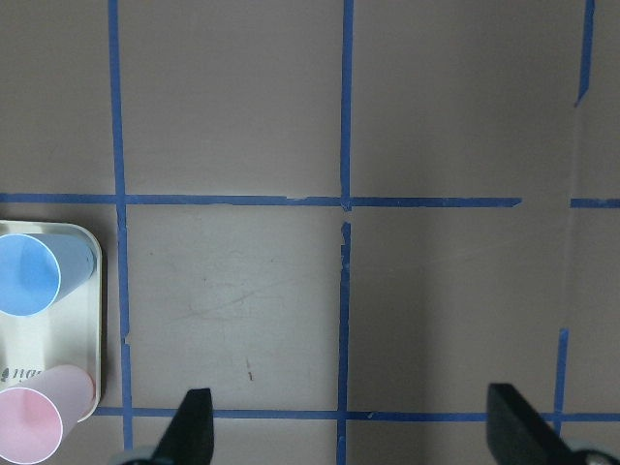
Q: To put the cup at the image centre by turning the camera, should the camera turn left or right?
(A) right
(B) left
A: (B) left
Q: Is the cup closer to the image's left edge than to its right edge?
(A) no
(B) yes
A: (B) yes
